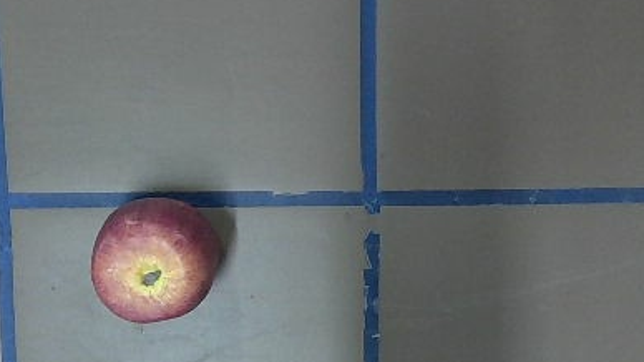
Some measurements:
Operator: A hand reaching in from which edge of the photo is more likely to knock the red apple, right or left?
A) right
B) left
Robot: B
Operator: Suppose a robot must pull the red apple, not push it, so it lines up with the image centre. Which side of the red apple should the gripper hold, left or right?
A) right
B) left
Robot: A
